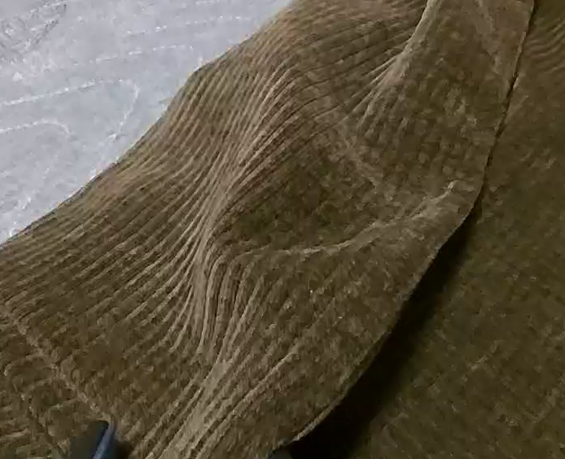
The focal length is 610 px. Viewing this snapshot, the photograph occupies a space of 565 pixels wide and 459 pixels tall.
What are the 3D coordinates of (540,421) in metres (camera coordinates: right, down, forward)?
(0.092, 0.063, 0.189)

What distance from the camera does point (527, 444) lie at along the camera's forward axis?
18.4 cm

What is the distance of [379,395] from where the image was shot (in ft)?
0.656

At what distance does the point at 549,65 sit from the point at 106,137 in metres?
0.256

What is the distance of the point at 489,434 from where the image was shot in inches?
7.40

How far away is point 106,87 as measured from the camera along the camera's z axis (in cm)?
37.1

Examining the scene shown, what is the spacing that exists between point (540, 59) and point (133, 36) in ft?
0.905

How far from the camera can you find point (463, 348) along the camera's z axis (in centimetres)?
21.0

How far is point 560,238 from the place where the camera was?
0.240 m

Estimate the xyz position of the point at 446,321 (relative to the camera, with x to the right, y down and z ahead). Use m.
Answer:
(0.061, 0.032, 0.218)

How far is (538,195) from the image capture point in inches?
10.04

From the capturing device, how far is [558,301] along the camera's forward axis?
22.0cm

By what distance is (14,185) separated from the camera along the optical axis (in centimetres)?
31.1

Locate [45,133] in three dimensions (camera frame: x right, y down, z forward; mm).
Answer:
(-140, -60, 342)
